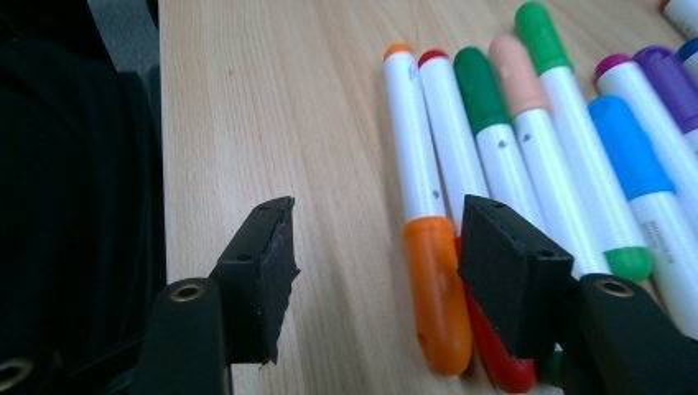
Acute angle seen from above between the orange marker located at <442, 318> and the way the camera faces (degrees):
3 deg
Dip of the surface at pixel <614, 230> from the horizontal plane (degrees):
20 deg
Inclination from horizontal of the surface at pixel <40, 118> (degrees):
38 deg
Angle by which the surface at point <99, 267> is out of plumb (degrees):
45 deg
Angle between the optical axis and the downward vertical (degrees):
27 deg
